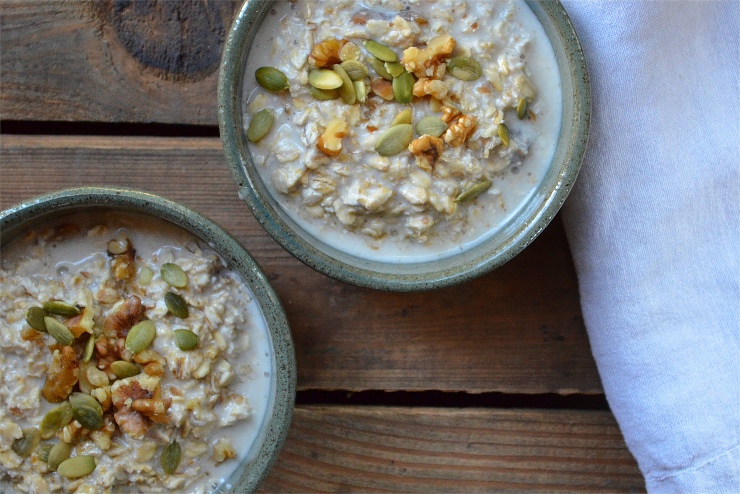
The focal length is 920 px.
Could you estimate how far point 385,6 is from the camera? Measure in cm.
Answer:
33.5 cm.
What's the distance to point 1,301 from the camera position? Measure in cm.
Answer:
The camera is 33.1 cm from point 1,301.
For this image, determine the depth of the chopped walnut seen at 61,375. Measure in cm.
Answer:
32.7 cm, roughly.
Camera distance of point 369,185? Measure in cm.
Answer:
Somewhere near 33.0 cm.
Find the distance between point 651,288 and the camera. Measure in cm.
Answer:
Depth: 36.3 cm.
